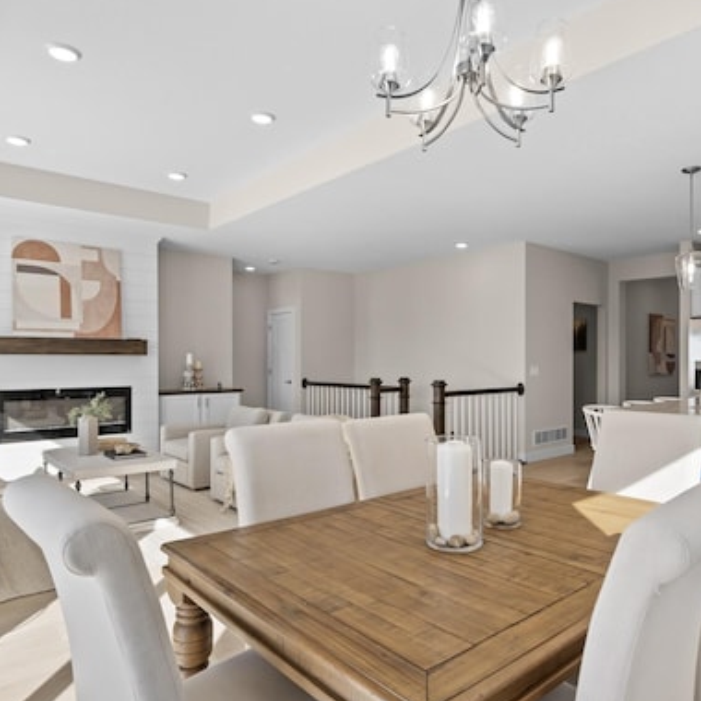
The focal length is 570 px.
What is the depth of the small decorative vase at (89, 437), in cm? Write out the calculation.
Edge pixels: (87, 414), (87, 455)
Physical size ≈ 32.0 cm
Size in the image = 455 − 414 = 41 px
Depth = focal length × physical size ÷ size in the image = 570 × 32.0 ÷ 41 = 444.9 cm
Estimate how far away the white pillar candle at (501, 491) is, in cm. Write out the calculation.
Edge pixels: (501, 459), (501, 517)
Physical size ≈ 16.6 cm
Size in the image = 517 − 459 = 58 px
Depth = focal length × physical size ÷ size in the image = 570 × 16.6 ÷ 58 = 163.1 cm
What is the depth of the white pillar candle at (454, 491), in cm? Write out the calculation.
Edge pixels: (454, 439), (454, 541)
Physical size ≈ 24.9 cm
Size in the image = 541 − 439 = 102 px
Depth = focal length × physical size ÷ size in the image = 570 × 24.9 ÷ 102 = 139.1 cm
